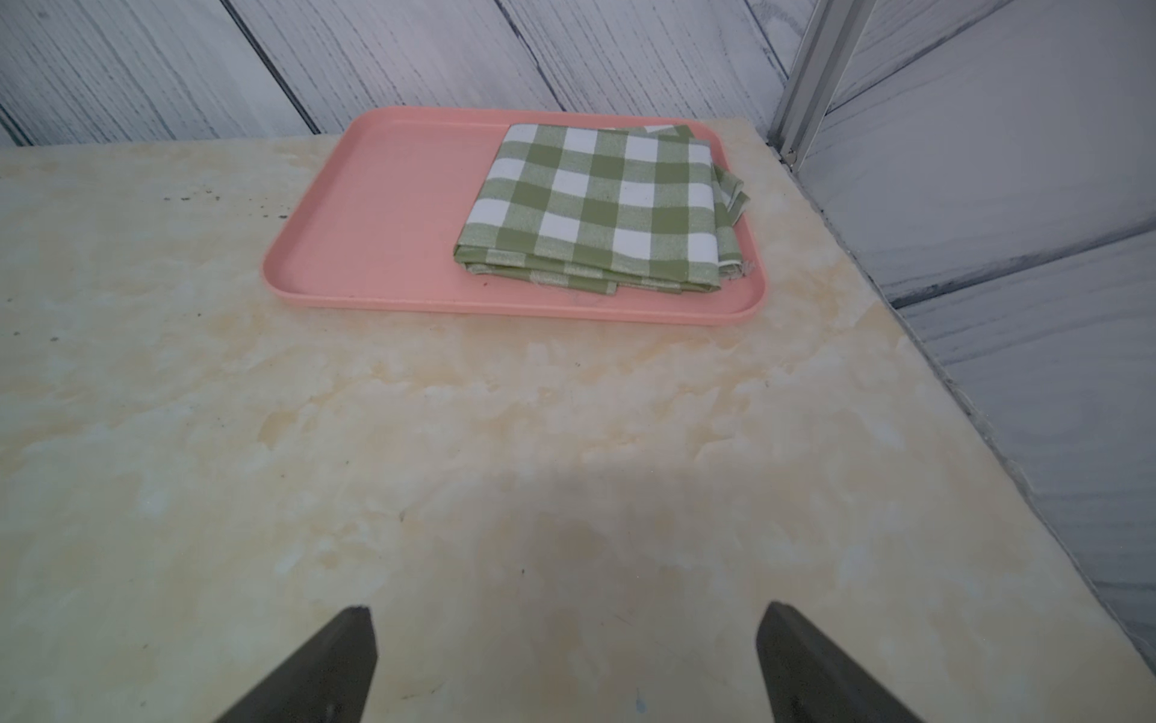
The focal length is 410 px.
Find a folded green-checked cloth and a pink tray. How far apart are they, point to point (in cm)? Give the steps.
Folded green-checked cloth: at (601, 206), depth ≈ 26.2 cm
Pink tray: at (376, 206), depth ≈ 27.7 cm
Offset across the image ≈ 15.3 cm
Depth offset = 27.7 - 26.2 = 1.5 cm
Straight-line distance = √(offset across the image² + depth offset²) = √(15.3² + 1.5²) = 15.4 cm
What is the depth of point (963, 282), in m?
0.278
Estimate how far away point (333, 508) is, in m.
0.177
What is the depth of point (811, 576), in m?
0.169
